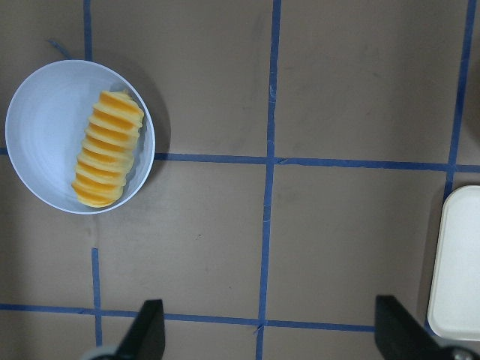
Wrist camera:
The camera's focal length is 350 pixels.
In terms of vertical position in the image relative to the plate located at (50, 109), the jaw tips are further down.
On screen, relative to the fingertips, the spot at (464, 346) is lower.
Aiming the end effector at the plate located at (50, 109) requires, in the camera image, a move up.
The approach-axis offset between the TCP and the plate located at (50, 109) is 12.3 in.
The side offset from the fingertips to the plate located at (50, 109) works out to 10.6 in left.
